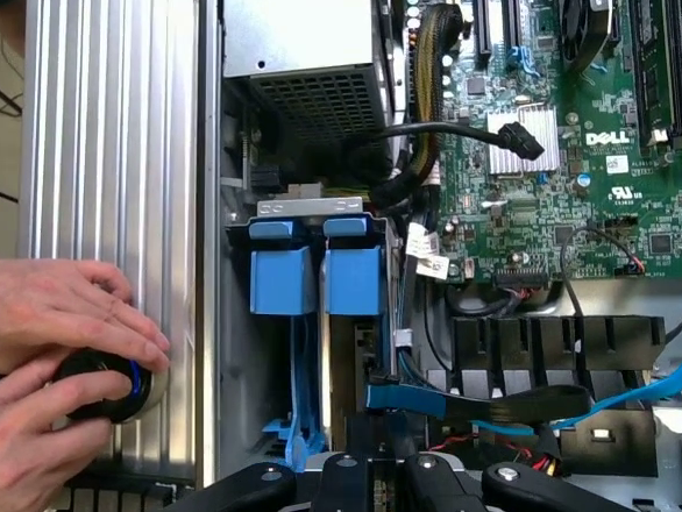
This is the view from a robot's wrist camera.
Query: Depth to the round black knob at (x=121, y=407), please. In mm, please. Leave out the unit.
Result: 330
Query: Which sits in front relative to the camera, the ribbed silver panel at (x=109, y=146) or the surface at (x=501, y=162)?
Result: surface at (x=501, y=162)
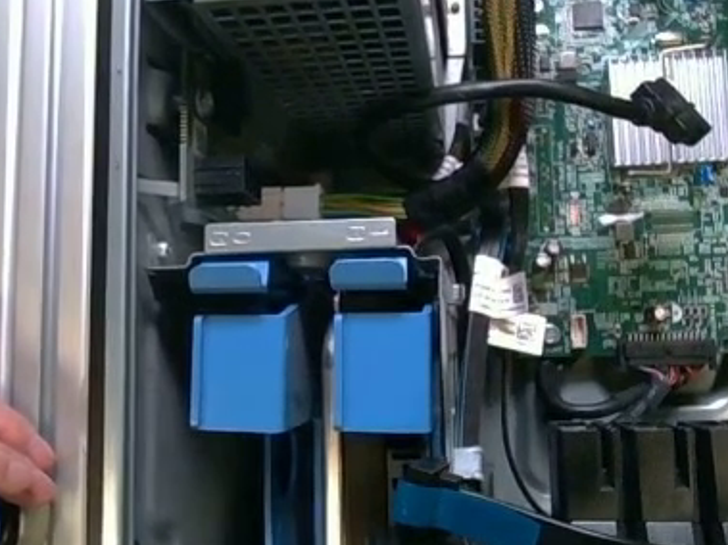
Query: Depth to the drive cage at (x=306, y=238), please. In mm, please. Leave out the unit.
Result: 170
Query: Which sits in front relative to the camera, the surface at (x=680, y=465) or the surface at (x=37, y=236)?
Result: surface at (x=680, y=465)
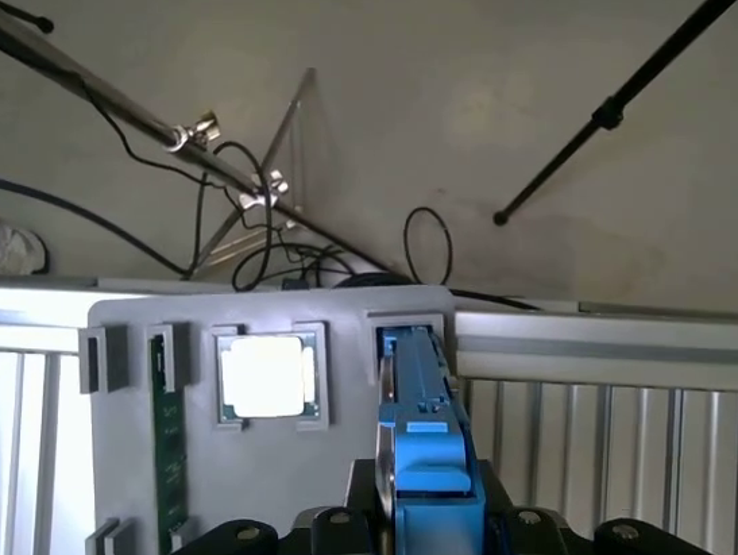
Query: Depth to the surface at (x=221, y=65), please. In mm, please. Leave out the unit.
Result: 1166
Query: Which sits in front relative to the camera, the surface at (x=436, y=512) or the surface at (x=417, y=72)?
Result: surface at (x=436, y=512)
